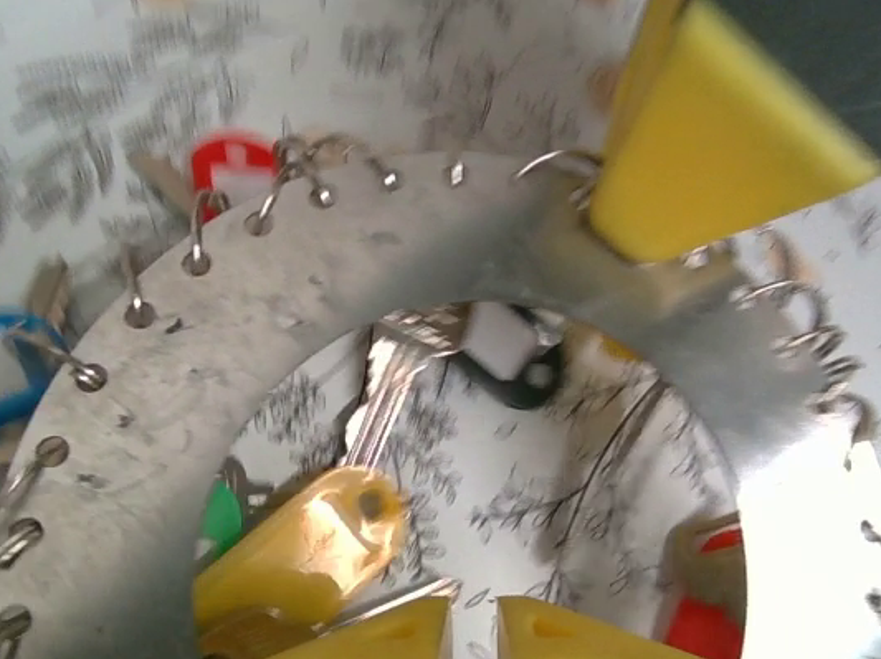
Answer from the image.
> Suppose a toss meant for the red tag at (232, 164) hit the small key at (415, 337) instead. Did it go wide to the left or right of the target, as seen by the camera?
right
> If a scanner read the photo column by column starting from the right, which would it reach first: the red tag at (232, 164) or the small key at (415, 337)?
the small key
